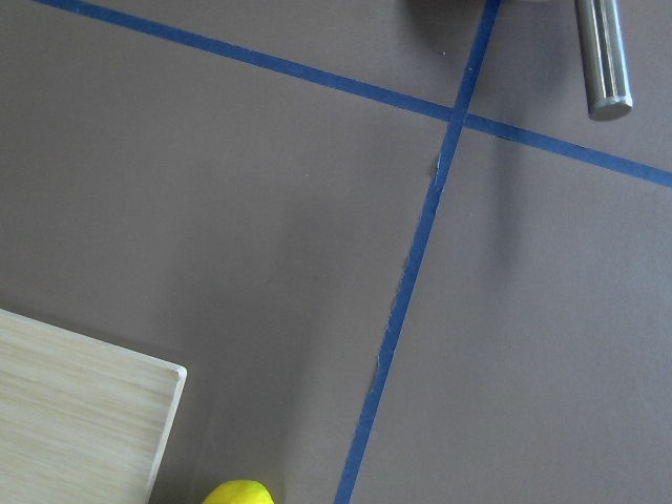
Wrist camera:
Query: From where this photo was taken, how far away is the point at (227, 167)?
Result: It's 35.4 cm away.
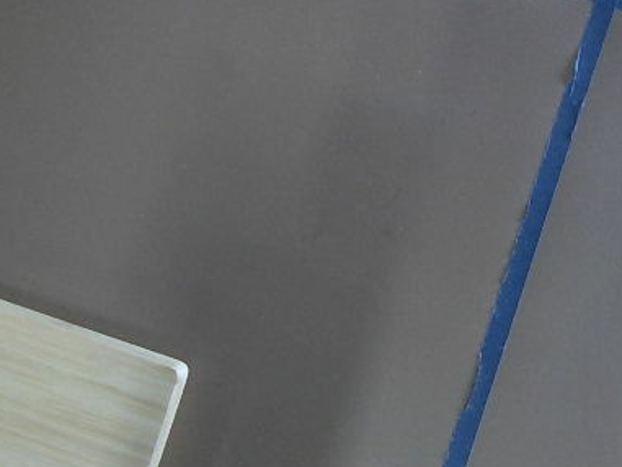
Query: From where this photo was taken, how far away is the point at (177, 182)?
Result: It's 36.9 cm away.
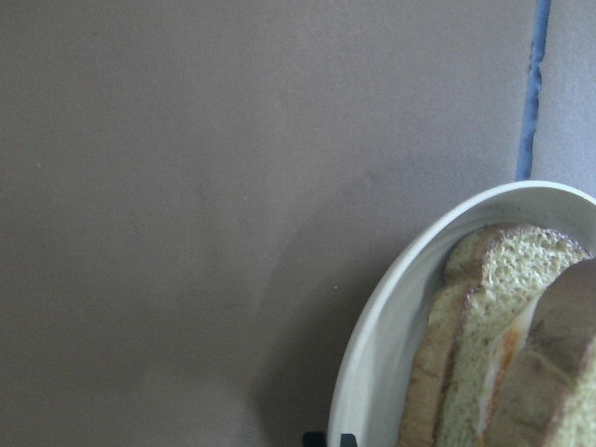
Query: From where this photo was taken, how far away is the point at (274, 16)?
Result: It's 17.9 cm away.
